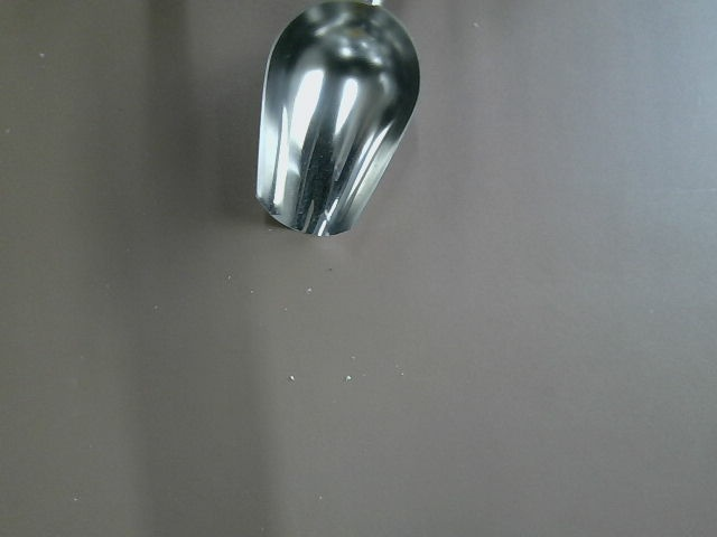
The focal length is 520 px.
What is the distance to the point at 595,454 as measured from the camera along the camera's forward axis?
37.1 centimetres

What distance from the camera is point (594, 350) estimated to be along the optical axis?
14.57 inches

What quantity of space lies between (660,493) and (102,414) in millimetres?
400

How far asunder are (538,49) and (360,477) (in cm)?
32.8

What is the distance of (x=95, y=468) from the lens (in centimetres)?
35.8

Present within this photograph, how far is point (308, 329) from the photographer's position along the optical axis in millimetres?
363

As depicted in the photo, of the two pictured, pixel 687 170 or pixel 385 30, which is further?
pixel 687 170

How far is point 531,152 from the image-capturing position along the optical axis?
0.367 metres

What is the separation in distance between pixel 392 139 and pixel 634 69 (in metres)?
0.188

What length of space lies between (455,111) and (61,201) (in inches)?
11.04

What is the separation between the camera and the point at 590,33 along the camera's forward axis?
1.206 feet

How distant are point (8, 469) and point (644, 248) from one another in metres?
0.473

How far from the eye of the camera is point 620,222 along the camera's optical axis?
0.370 meters

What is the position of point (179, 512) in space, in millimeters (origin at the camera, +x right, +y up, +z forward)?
(-126, -172, 361)

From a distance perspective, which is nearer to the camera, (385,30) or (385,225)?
(385,30)

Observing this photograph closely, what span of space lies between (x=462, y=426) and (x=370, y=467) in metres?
0.071

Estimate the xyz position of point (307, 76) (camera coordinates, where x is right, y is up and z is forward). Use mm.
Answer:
(-34, 122, 332)

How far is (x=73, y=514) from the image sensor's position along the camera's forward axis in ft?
1.175

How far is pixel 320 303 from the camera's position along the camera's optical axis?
1.190 ft

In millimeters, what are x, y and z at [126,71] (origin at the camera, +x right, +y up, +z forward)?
(-161, 135, 356)
